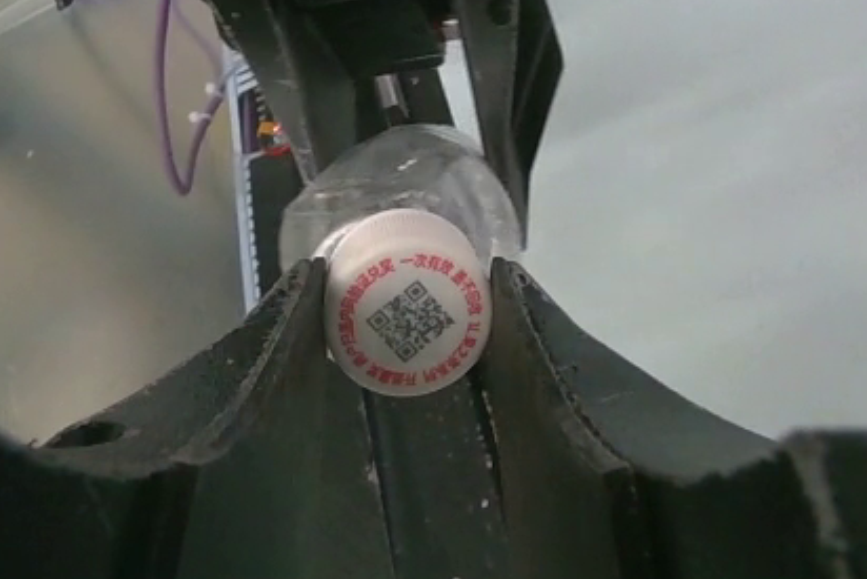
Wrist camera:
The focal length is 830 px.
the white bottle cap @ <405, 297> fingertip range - 1.6 centimeters
